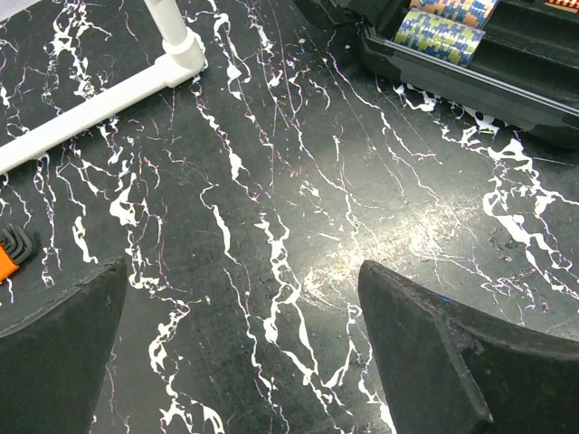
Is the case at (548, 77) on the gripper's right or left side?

I'm going with right.

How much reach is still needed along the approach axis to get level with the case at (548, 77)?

0.23 m along the approach axis.

